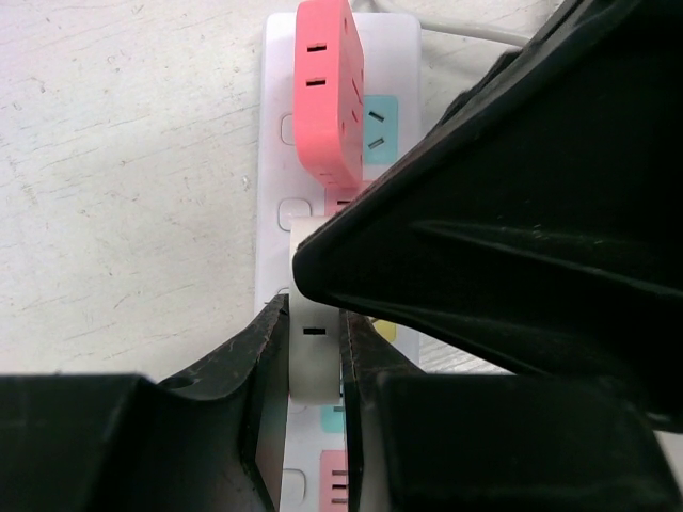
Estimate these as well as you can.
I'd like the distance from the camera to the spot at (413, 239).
0.086 metres

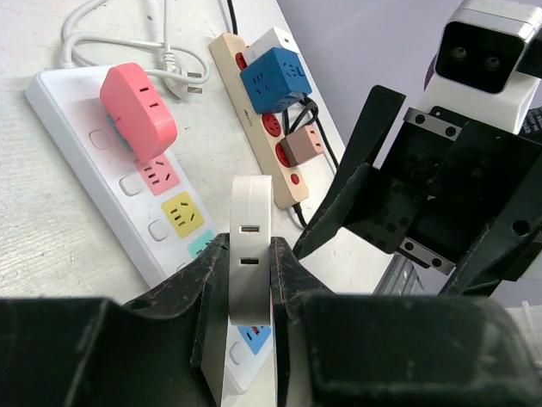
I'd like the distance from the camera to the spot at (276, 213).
0.452 metres

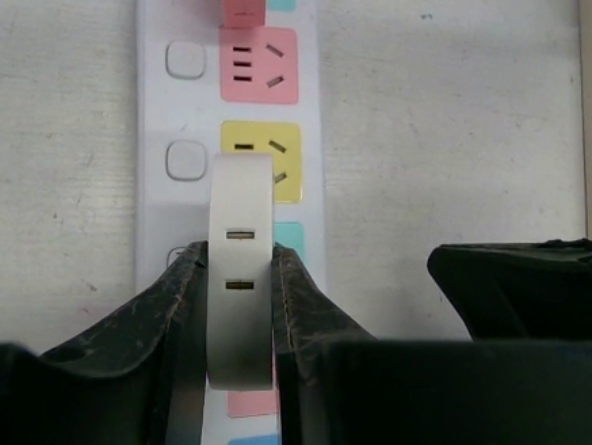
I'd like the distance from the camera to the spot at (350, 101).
0.267 metres

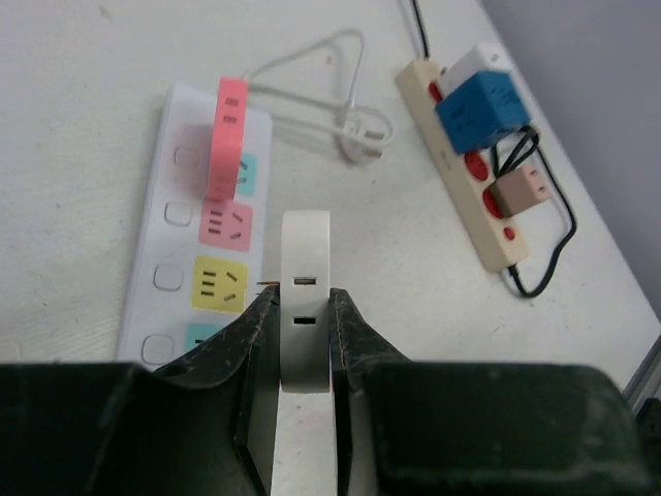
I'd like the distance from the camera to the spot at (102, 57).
0.294 metres

